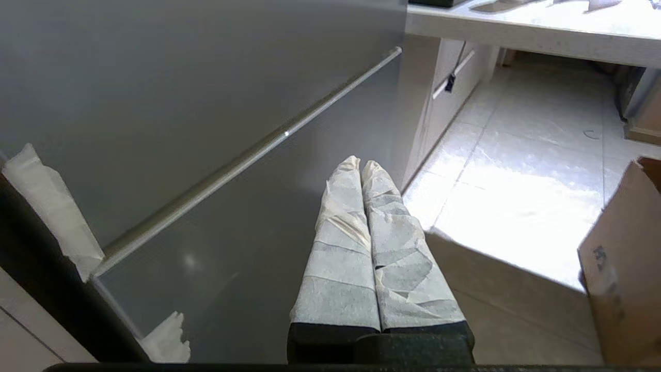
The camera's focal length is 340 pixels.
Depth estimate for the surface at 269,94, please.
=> 34.0 centimeters
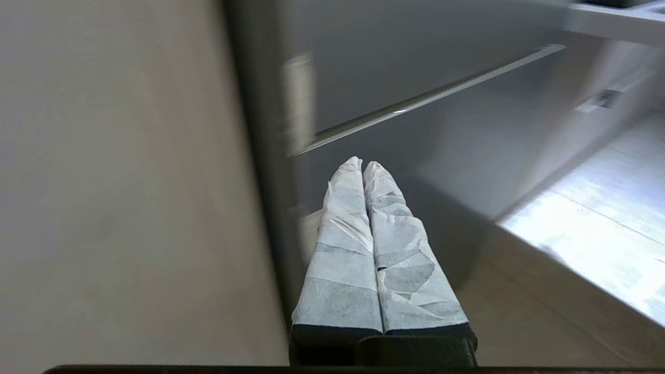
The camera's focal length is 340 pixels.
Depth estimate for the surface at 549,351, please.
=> 97.6 centimeters
